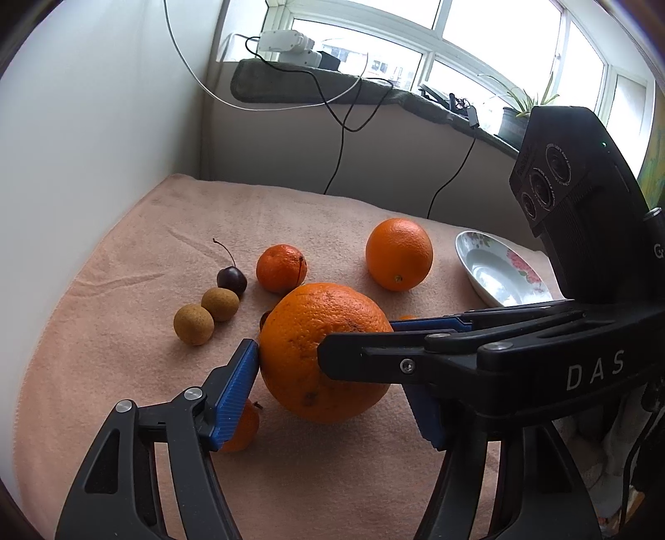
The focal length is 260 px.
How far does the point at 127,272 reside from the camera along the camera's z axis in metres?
0.175

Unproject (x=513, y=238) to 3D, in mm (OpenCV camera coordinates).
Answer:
(560, -115, 618)

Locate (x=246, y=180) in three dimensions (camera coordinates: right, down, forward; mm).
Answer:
(-161, -190, 467)

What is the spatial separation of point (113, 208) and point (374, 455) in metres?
0.317

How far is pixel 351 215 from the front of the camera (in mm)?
324

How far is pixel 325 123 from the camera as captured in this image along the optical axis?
402 mm

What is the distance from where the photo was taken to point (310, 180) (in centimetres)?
47.3

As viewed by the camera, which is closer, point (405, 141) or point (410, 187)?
point (405, 141)

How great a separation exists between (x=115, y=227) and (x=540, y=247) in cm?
108.6

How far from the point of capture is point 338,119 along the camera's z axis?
0.398m

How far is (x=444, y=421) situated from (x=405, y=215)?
1.185 feet

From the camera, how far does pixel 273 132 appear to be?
407 millimetres

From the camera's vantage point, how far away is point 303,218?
0.299m

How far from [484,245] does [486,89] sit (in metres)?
1.299

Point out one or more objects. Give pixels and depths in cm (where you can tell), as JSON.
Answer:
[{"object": "white wall", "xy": [83, 146]}, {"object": "white flowered dish", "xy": [494, 270], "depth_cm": 31.5}, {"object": "power strip", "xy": [291, 47]}, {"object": "peach cloth", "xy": [332, 478], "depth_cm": 10.9}, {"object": "mandarin", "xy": [282, 268], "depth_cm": 19.0}, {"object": "big orange", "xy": [292, 352], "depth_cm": 10.5}]

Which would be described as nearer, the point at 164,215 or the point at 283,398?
the point at 283,398

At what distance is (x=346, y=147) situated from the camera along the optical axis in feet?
1.422
